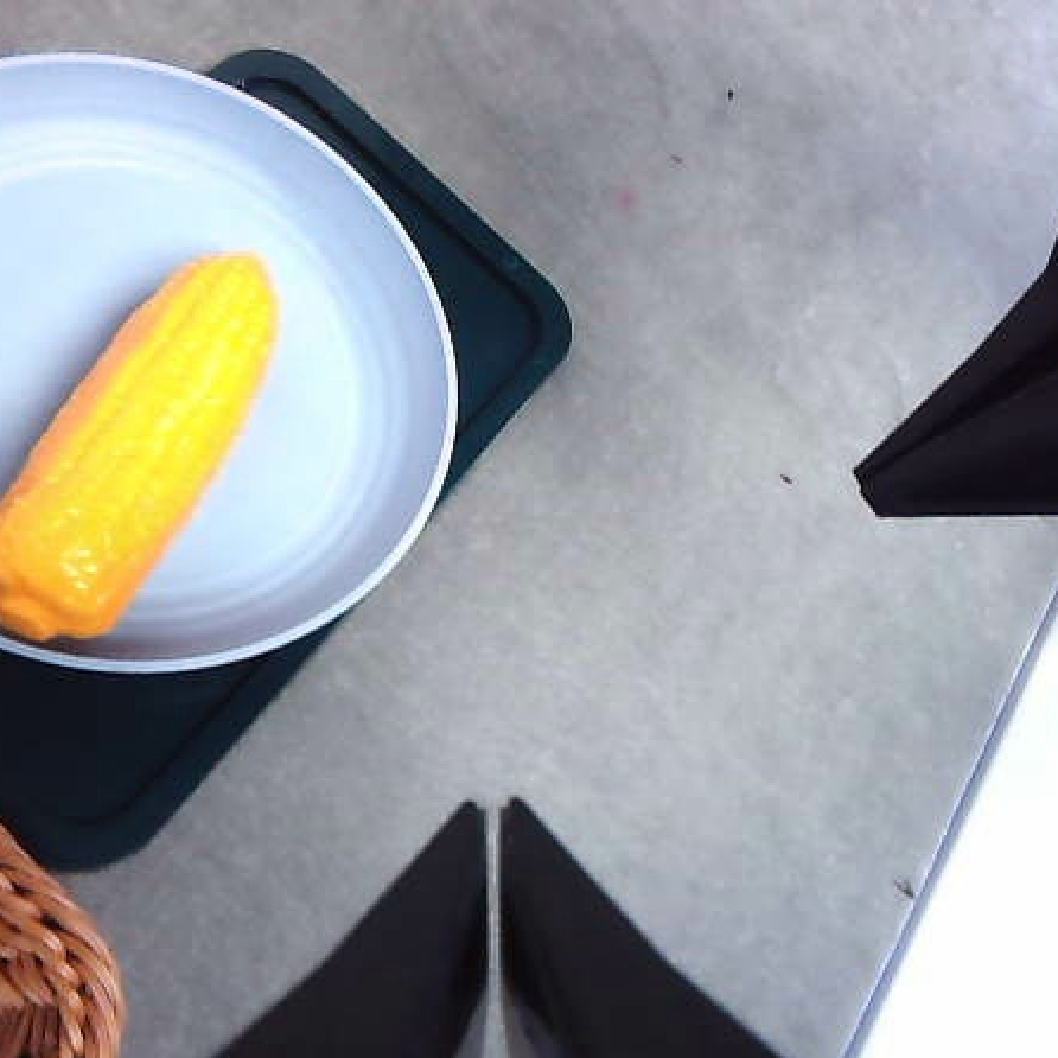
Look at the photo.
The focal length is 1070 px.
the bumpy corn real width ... 0.046 m
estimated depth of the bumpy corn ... 0.299 m
